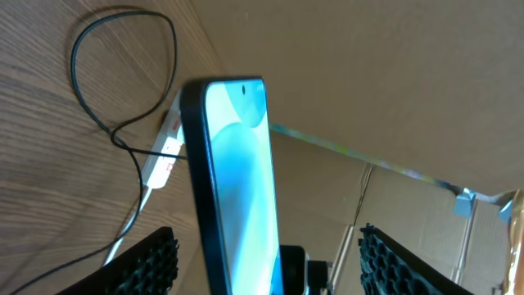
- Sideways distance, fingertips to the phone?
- 1.1 cm to the left
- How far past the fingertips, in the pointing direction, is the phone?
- 0.8 cm
